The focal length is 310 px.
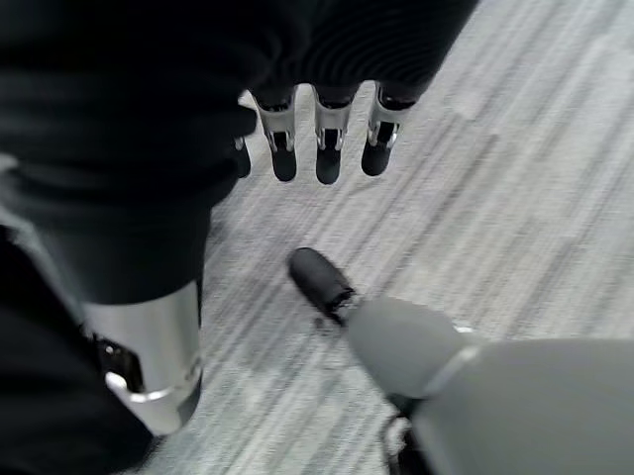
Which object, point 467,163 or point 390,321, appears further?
point 467,163

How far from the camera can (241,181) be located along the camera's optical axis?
1.648 ft

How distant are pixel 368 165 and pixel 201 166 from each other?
0.141 metres

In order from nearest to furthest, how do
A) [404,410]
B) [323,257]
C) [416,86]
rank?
[416,86], [404,410], [323,257]

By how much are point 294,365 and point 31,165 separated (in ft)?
1.481

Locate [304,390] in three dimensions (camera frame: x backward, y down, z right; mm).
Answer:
(-451, 200, 4)

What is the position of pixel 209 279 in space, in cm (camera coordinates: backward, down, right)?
(-48.2, 4.2, -14.2)

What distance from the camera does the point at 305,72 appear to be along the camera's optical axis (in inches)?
3.47

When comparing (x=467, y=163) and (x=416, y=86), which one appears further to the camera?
(x=467, y=163)

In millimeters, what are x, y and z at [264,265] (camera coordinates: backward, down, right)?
(-481, 21, -57)

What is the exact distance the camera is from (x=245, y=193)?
0.499 meters

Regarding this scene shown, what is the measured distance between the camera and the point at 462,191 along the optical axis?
49.0 cm

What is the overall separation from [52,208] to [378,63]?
3.25 inches

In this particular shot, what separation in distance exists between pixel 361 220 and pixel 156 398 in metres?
0.444

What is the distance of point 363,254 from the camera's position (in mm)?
480

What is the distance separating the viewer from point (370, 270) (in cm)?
47.6

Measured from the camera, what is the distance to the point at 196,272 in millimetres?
71

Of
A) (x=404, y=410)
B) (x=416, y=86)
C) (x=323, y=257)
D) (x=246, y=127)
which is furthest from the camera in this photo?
(x=323, y=257)

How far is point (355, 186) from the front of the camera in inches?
19.54

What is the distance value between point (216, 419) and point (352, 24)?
1.624 feet

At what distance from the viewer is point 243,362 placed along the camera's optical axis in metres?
0.460

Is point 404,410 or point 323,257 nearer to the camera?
point 404,410

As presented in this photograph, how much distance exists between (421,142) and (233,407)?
0.499 metres
